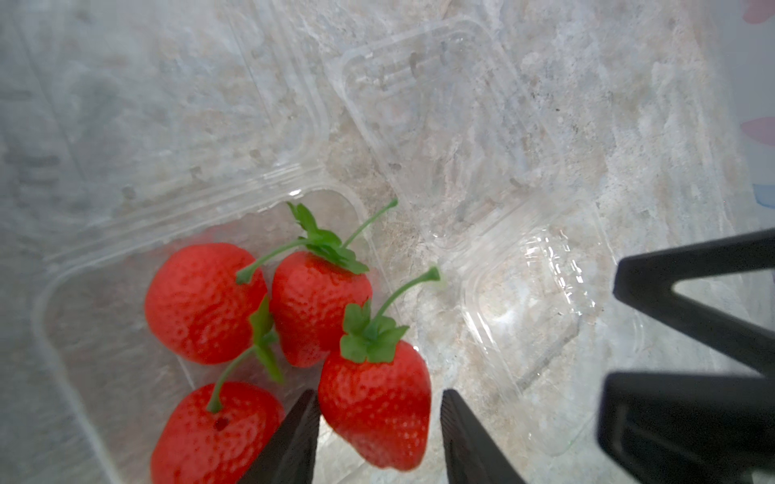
Before grasping the red strawberry near (200,309), what lateral and vertical alignment move is needed? In millimetres, please. No need to be exact. left 56, up 34
The container near (192,150) sits on which side of the fingers, left or right? left
vertical gripper-frame offset to the container near (192,150)? In millimetres, please. No need to be exact. up 71
How far is the container near (192,150) in front of your fingers, counting only the gripper's forward direction? In millimetres, please. No need to be exact. Number only. 55
